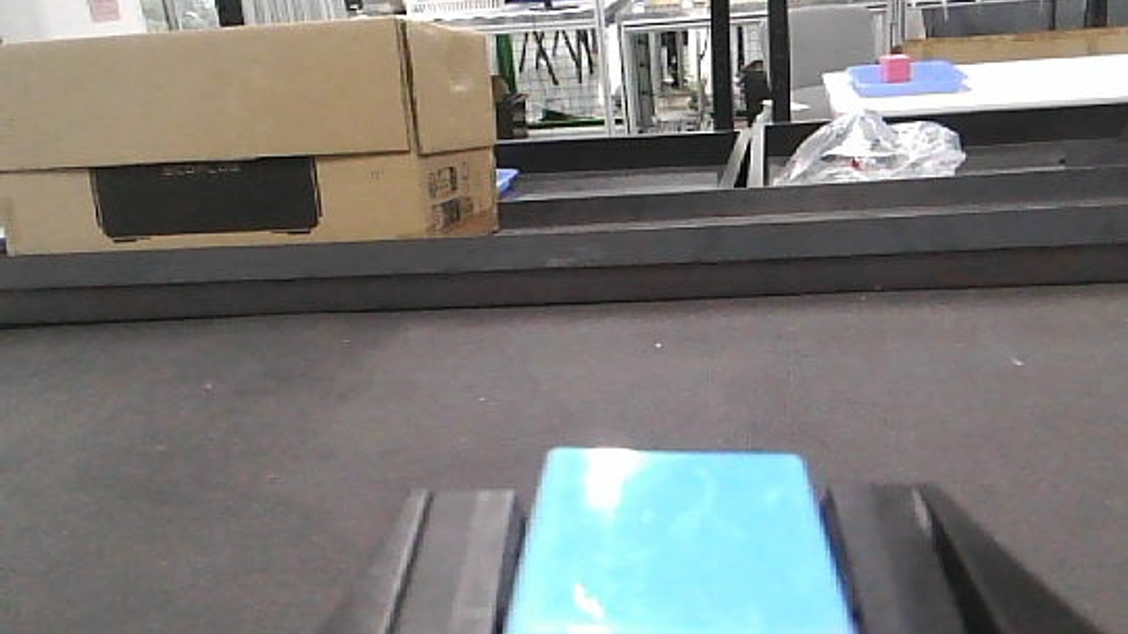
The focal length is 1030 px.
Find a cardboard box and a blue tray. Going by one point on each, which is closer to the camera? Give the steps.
Cardboard box: pixel (326, 130), depth: about 101.2 cm
Blue tray: pixel (933, 76), depth: about 220.2 cm
Comparison: 101.2 < 220.2
Answer: cardboard box
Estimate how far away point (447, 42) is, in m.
1.078
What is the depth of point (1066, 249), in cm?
95.0
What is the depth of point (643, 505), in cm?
10.0
